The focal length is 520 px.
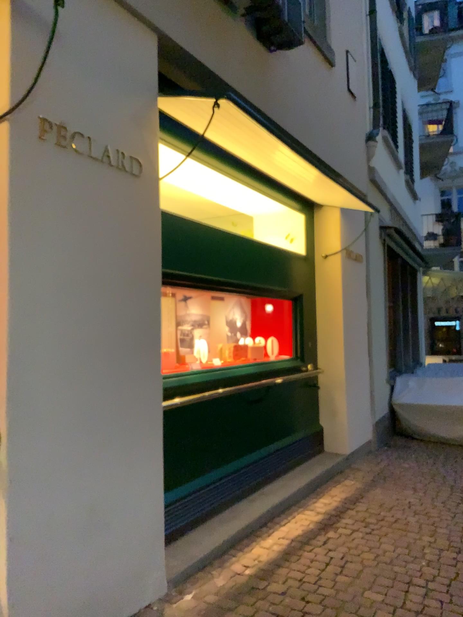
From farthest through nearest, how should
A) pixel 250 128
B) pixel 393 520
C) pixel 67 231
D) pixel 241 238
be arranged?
pixel 241 238 → pixel 393 520 → pixel 250 128 → pixel 67 231

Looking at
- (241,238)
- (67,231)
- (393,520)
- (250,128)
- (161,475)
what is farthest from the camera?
(241,238)

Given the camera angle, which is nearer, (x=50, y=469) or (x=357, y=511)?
(x=50, y=469)

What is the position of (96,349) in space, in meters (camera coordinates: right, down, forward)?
(-0.64, 0.23, 2.47)

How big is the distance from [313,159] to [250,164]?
1.68 ft

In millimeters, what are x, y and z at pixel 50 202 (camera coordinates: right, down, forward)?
(-787, -435, 2260)

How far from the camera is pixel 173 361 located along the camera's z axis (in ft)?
13.1

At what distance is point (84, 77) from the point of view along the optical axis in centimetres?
246

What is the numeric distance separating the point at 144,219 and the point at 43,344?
3.11ft

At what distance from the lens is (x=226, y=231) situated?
4199 mm

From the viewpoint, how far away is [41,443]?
216cm

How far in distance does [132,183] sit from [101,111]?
39 centimetres

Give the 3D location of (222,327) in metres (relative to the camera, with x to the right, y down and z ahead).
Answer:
(-0.08, 0.24, 4.84)

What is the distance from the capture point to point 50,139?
2271 mm

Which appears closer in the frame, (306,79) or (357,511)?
(357,511)

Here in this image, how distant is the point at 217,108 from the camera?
10.1ft

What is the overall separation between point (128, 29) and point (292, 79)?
2.20 m

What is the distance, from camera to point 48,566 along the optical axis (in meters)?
2.16

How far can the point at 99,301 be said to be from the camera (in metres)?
2.50

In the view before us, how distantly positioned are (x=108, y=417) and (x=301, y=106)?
11.4 feet

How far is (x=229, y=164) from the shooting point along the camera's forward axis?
4230 millimetres

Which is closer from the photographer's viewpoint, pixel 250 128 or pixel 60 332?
pixel 60 332

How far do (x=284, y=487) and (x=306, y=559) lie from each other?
122 centimetres
